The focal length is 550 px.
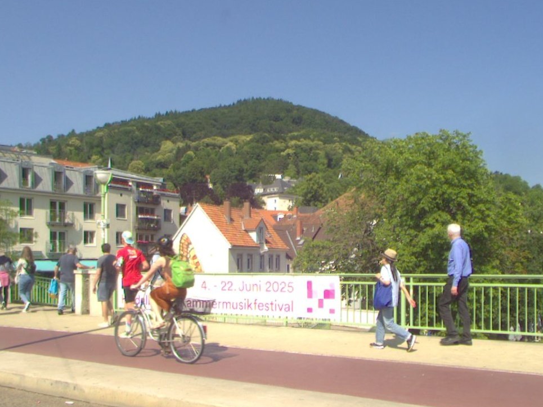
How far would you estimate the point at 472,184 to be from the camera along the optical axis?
98.3 feet

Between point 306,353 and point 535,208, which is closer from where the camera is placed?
point 306,353

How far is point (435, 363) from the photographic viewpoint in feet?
23.2

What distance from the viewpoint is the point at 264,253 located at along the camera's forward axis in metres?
56.9

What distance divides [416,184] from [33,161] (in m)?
42.0

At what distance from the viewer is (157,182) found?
6406 cm

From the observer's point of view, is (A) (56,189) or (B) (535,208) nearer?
(A) (56,189)

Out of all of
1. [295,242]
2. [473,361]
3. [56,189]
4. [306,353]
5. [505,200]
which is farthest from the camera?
[295,242]

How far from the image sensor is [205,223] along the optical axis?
52183 mm

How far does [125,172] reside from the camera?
63.7 meters

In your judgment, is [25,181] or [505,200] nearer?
[505,200]

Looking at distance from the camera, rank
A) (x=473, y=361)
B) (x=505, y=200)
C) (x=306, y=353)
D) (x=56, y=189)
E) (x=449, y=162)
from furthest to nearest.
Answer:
(x=56, y=189) > (x=505, y=200) > (x=449, y=162) > (x=306, y=353) > (x=473, y=361)

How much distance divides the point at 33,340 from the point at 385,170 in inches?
1128

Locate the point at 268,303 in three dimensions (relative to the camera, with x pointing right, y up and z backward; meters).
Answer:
(-0.07, -1.97, -11.18)

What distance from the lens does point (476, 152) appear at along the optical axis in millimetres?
29913

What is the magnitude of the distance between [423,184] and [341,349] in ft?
70.6

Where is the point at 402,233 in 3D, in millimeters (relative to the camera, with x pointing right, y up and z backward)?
(7152, -1584, -30034)

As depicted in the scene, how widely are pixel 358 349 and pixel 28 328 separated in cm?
694

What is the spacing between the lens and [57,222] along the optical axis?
52.1 m

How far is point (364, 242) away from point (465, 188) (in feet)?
31.8

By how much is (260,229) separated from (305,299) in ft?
151

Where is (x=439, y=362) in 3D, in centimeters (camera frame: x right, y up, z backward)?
(224, -203, -715)

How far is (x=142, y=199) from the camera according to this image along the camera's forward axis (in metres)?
59.3
